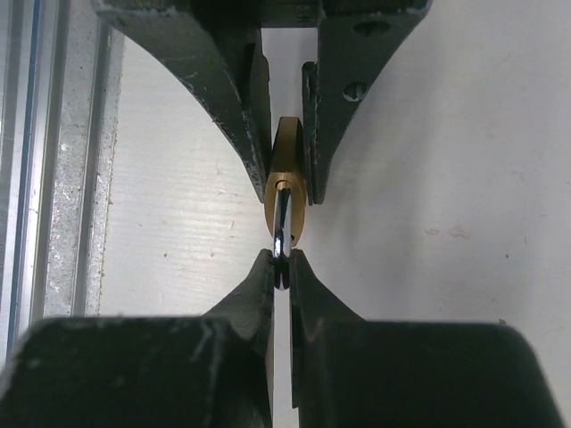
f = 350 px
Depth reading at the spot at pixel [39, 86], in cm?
21.7cm.
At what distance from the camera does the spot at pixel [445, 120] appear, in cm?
18.1cm.
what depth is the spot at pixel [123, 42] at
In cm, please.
20.7cm.
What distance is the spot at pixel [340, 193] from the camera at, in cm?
19.1cm.
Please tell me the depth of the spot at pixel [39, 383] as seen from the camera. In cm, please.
3.1cm.
